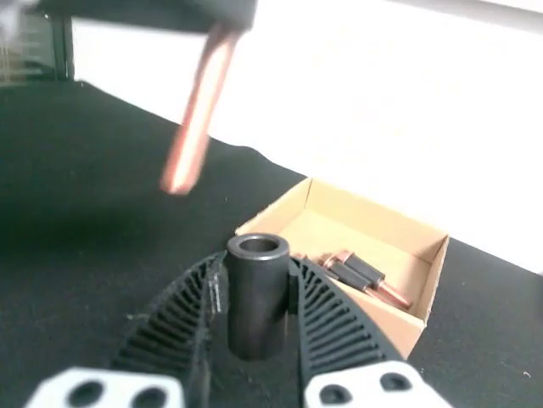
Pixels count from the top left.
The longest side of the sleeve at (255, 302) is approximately 4.1cm.
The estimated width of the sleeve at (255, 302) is 1.9cm.
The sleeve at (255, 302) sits 12.1cm from the camera.
